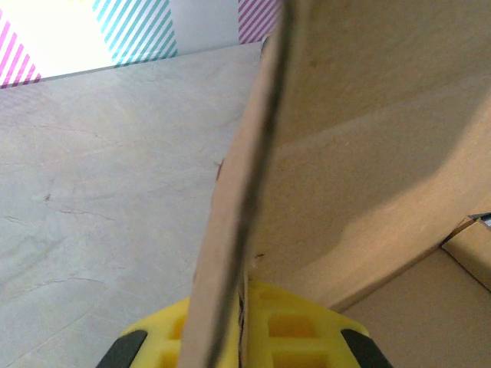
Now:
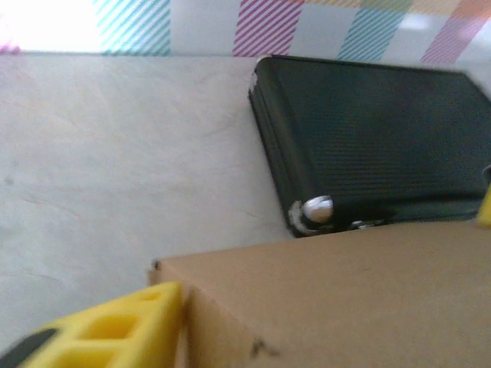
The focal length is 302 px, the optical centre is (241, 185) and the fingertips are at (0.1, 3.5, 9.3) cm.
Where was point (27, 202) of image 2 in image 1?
[65, 214]
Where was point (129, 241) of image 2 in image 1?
[162, 238]
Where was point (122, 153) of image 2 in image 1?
[145, 156]
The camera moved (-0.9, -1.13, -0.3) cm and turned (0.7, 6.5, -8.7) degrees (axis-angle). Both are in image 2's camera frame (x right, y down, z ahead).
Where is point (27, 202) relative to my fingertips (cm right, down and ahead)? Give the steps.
Same point in image 1: (65, 214)
Lens distortion: small
Without the rotation = (65, 214) rotated by (-0.7, -6.5, 8.7) degrees = (13, 188)
Shift in x = 13 - 27 = -14 px
Pixels from centre = 13 - 241 = -228 px
Depth = (focal length × move right - pixels from centre × move ahead) / shift = (302 × (-0.9) - (-228) × (-0.3)) / (-14) = (-271.8 - 68.4) / (-14) = -340.2 / (-14) = 24.3 cm
Right of the camera ≈ -17.4 cm
Down from the camera ≈ 1.4 cm
Offset = (right, down, depth) - fingertips = (-17.4, 1.4, 24.3) - (0.1, 3.5, 9.3) = (-17.5, -2.1, 15.0) cm
Is that point where the fingertips would close? no
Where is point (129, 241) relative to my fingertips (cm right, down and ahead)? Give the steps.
Same point in image 1: (162, 238)
Lens distortion: small
Without the rotation = (162, 238) rotated by (-0.7, -6.5, 8.7) degrees = (116, 228)
Shift in x = 116 - 129 = -13 px
Pixels from centre = 116 - 241 = -125 px
Depth = (focal length × move right - pixels from centre × move ahead) / shift = (302 × (-0.9) - (-125) × (-0.3)) / (-13) = (-271.8 - 37.5) / (-13) = -309.3 / (-13) = 23.8 cm
Right of the camera = (x - centre x) × depth / focal length = (129 - 241) × 23.8 / 302 = -8.8 cm
Down from the camera = (y - centre y) × depth / focal length = (241 - 185) × 23.8 / 302 = 4.4 cm
Offset = (right, down, depth) - fingertips = (-8.8, 4.4, 23.8) - (0.1, 3.5, 9.3) = (-8.9, 0.9, 14.5) cm
Is that point where the fingertips would close? no
